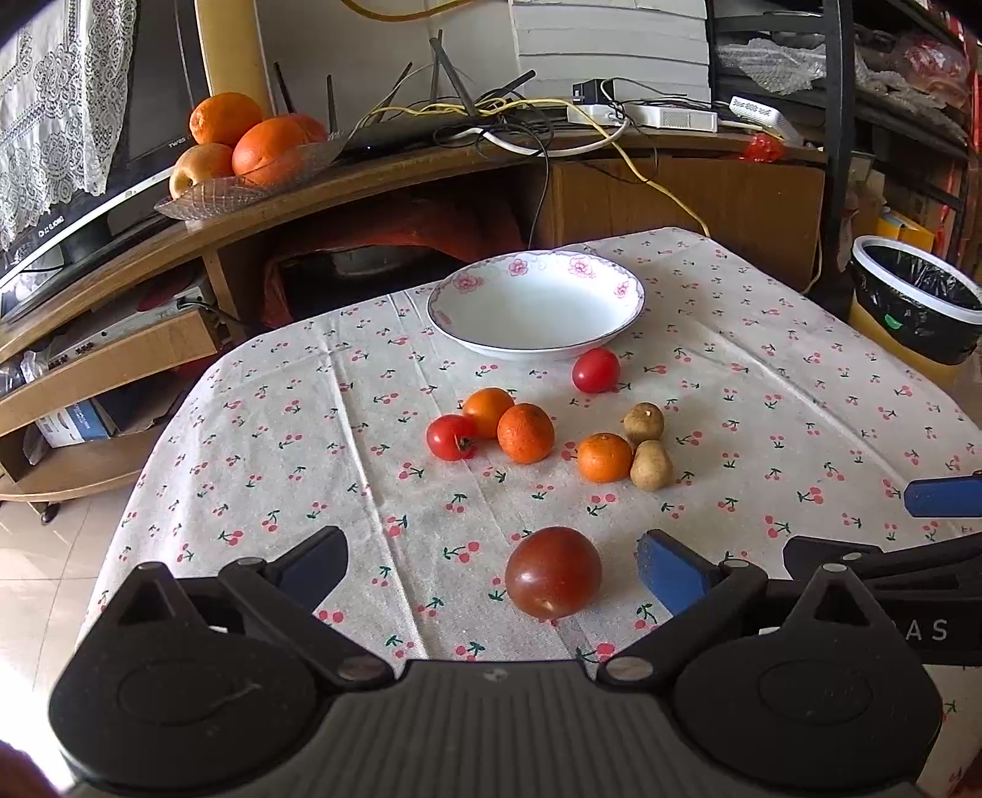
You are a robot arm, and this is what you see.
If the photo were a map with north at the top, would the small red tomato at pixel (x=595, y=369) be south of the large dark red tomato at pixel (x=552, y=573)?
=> no
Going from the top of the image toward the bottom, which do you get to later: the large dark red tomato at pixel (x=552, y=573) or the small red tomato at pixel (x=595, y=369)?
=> the large dark red tomato
